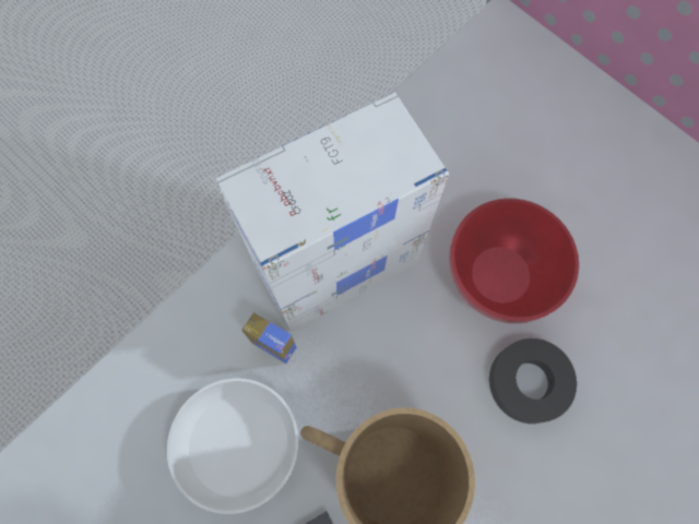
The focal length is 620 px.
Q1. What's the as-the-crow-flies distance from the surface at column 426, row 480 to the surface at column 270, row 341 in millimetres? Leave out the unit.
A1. 167

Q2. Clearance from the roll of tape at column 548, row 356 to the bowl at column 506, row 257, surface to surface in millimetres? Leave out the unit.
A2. 15

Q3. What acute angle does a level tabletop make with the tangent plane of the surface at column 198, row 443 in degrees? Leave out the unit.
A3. 0

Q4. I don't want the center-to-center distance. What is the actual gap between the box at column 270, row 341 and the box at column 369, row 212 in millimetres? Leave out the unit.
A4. 8

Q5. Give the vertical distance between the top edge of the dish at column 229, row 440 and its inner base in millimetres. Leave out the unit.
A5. 25

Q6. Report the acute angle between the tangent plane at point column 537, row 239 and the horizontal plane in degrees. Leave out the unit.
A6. 56

